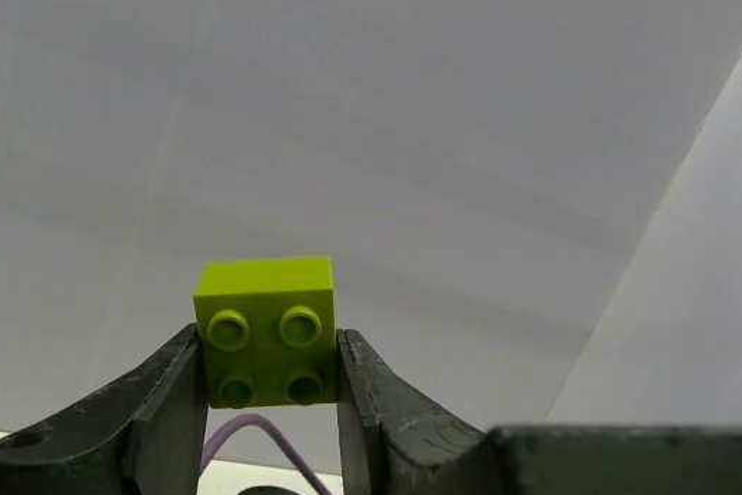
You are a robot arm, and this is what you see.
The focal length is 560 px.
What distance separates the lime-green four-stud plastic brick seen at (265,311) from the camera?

About 12.5 cm

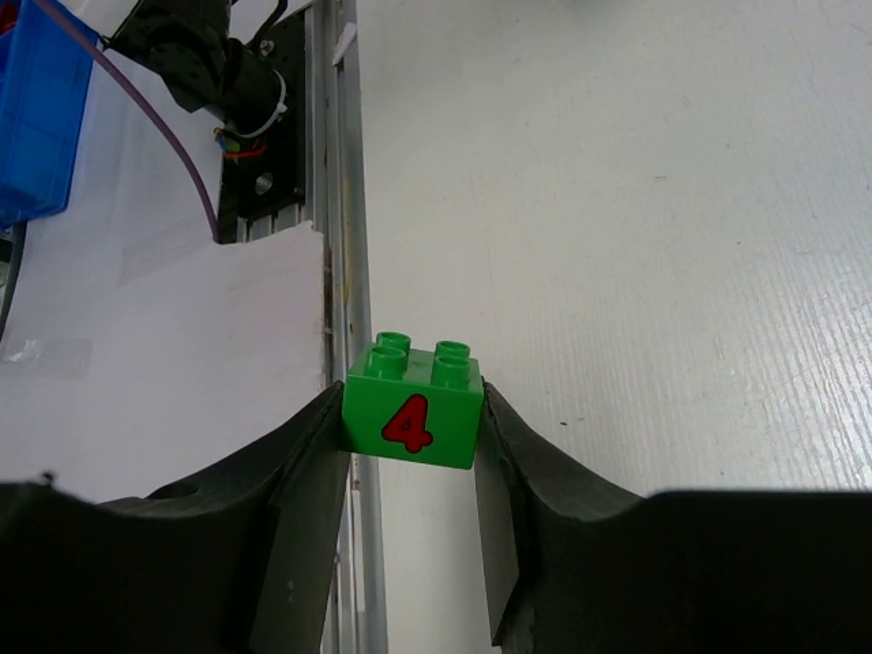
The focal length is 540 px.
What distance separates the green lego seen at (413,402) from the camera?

About 12.2 cm

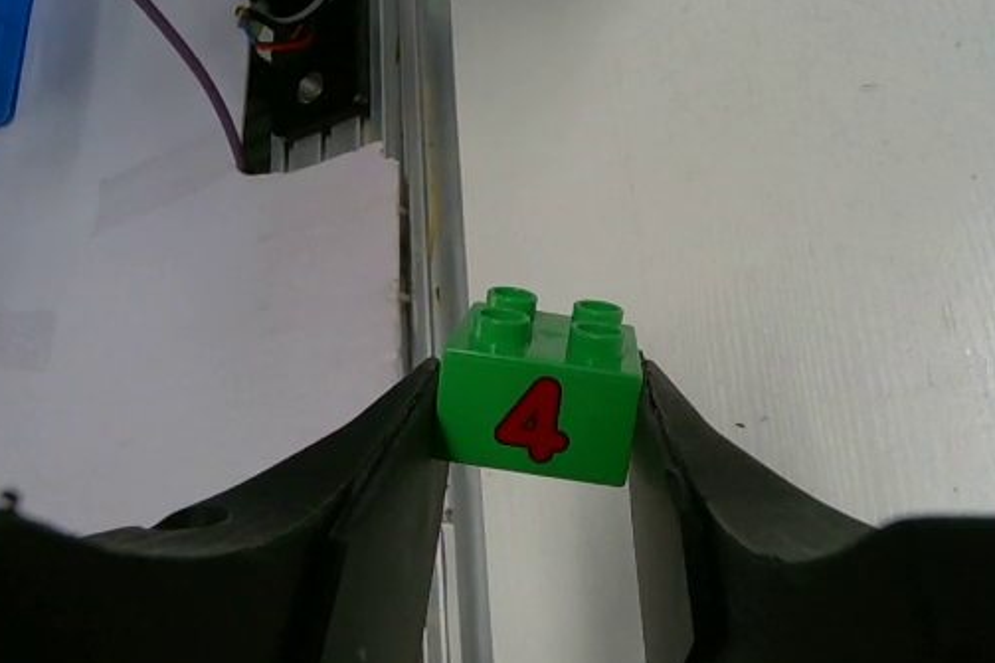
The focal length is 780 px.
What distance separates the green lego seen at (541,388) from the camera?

About 12.2 cm

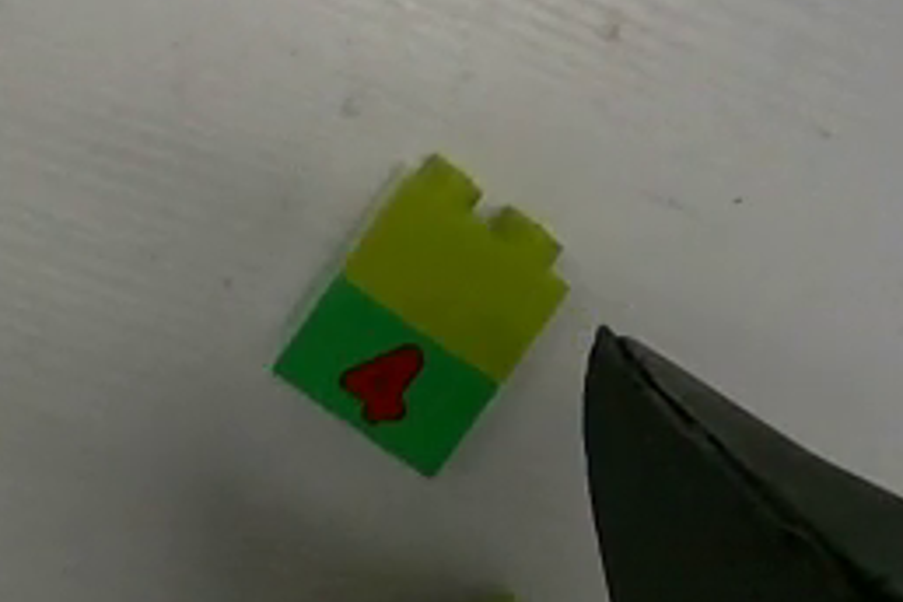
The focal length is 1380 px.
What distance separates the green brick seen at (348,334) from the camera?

About 21.9 cm

